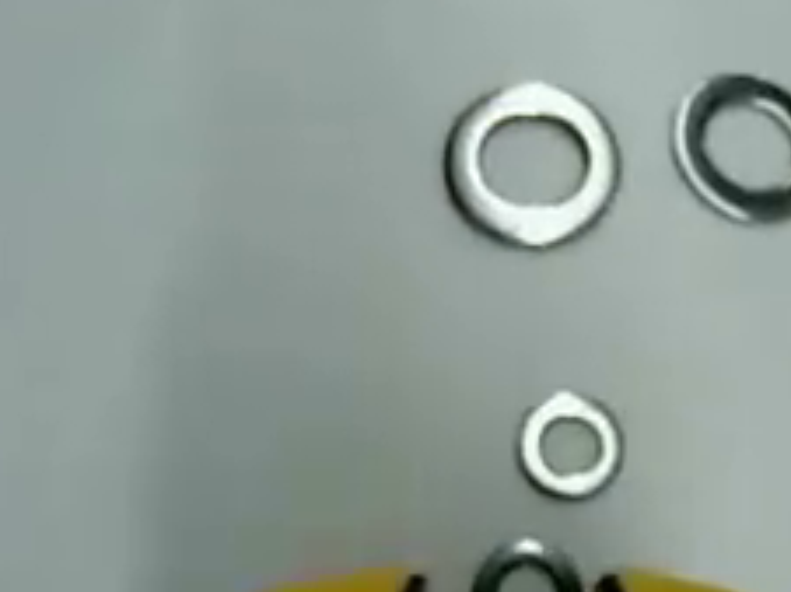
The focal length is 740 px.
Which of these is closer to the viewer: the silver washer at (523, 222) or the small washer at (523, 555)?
small washer
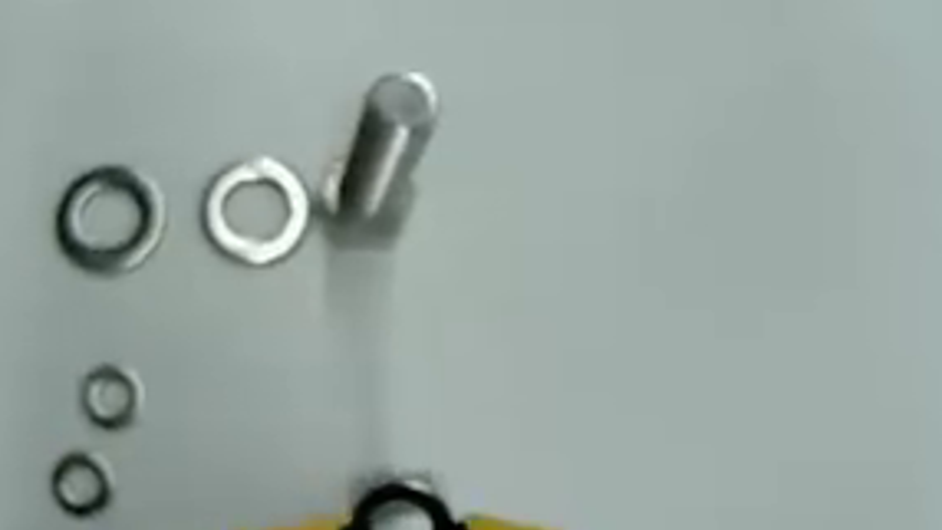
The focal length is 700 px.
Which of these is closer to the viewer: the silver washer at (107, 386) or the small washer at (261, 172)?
silver washer
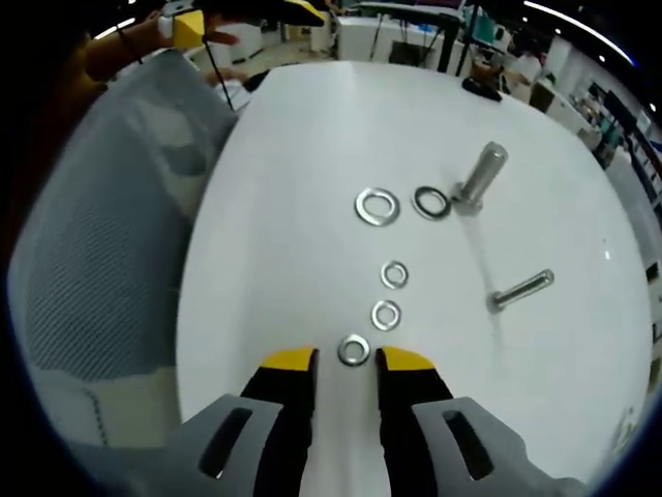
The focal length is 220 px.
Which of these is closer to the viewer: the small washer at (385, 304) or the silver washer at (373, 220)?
small washer
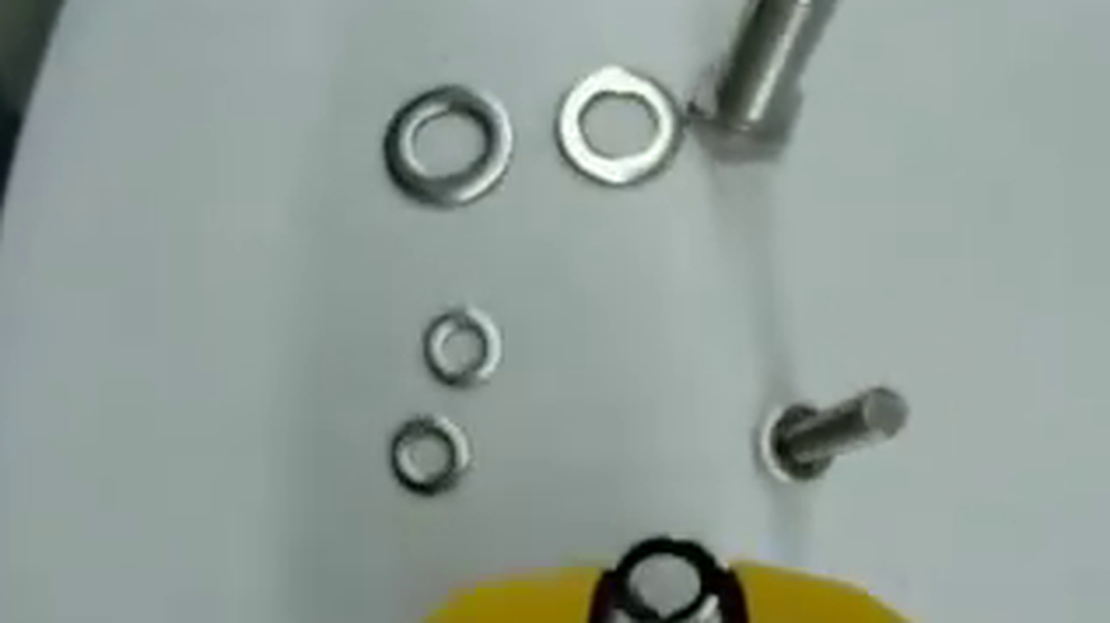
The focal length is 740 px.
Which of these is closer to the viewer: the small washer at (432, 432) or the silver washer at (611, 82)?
small washer
